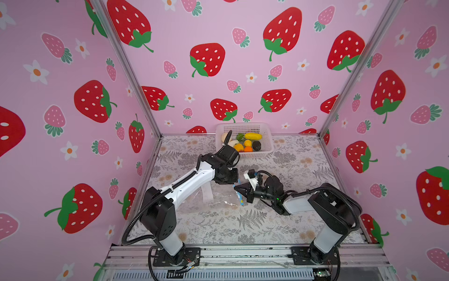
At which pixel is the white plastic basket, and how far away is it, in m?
(264, 128), 1.150 m
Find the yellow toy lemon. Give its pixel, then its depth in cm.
(247, 143), 113.0 cm
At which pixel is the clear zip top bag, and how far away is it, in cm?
(219, 197), 93.8 cm
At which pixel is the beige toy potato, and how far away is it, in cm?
(223, 136), 115.8 cm
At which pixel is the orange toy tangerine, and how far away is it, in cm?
(247, 148), 111.0 cm
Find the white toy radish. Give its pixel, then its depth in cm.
(232, 143), 112.6 cm
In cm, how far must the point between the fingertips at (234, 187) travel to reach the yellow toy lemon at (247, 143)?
38.5
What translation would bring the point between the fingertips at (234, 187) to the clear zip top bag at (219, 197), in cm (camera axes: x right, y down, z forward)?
-8.1, 7.7, 10.3
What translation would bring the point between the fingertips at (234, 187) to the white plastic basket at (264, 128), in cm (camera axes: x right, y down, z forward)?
21.0, -32.8, 31.5
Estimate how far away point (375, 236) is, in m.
0.824
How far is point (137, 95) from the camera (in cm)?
98.8
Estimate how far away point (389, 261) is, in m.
0.749
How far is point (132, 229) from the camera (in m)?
0.384
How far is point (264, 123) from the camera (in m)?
1.185
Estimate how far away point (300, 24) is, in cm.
76.7
